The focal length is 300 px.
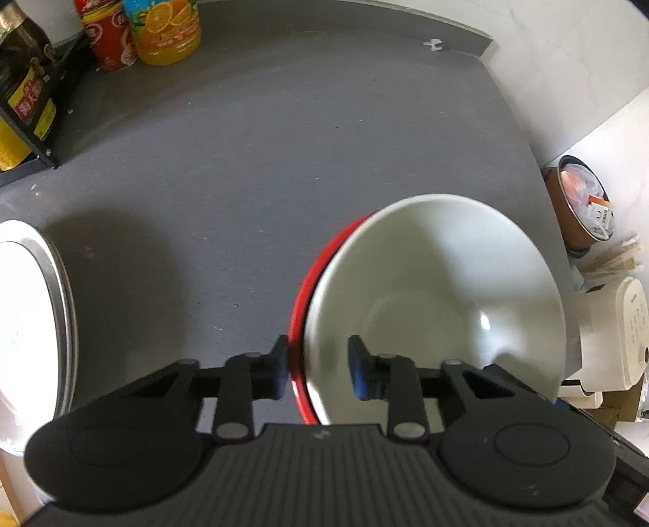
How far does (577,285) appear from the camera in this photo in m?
0.532

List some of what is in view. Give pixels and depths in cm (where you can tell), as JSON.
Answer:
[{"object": "white bowl", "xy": [438, 296], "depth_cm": 19.2}, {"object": "red bowl", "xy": [302, 308]}, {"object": "grey counter", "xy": [252, 154], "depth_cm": 25.4}, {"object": "plate", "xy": [29, 324]}]

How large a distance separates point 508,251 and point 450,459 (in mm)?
148

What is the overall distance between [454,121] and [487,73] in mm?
184

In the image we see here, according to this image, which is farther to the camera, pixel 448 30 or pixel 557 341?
pixel 448 30

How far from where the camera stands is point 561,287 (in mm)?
279

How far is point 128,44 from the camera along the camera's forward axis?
23.3 centimetres

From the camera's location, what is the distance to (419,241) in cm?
16.6

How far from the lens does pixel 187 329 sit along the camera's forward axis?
0.211 metres

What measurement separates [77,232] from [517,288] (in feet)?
1.173

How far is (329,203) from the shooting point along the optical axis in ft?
0.829

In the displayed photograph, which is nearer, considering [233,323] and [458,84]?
[233,323]

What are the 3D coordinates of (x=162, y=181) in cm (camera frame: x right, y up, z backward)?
(-14.3, 7.9, -23.5)

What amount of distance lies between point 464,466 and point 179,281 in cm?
22.5

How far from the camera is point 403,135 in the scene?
11.26 inches

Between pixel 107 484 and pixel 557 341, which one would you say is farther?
pixel 557 341

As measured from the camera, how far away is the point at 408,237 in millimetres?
161

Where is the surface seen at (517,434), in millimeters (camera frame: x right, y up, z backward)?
(45, -38, -51)
